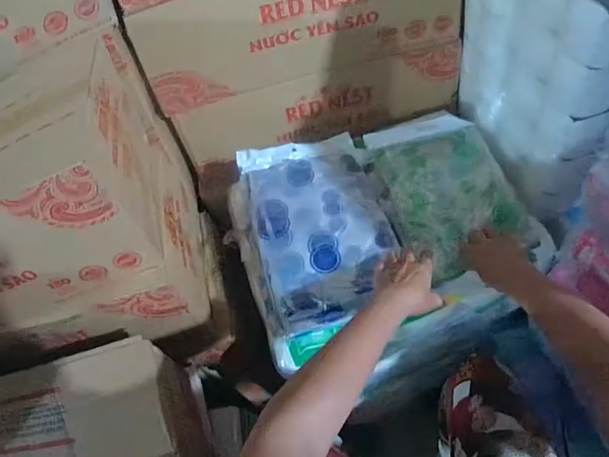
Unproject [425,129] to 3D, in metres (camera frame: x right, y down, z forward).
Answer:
(0.233, -0.191, 0.824)

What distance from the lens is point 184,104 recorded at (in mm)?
764

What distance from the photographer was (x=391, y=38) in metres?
0.741

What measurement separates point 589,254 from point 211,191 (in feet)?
2.321

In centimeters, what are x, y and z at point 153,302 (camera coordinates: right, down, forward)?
(-21.7, 10.9, 60.5)

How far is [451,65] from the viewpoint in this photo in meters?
0.817

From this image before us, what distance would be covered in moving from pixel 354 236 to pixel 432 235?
12.8cm

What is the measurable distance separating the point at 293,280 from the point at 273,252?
56 mm

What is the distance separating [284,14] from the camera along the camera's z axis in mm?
662

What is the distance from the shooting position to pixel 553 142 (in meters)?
0.599

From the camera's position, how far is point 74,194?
1.464 feet

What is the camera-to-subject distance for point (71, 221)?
470 mm

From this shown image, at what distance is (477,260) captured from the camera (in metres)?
0.574

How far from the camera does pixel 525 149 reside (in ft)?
2.239

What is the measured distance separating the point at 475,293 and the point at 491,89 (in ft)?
1.189

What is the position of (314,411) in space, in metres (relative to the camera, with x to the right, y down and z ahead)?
(0.004, 0.149, 0.342)
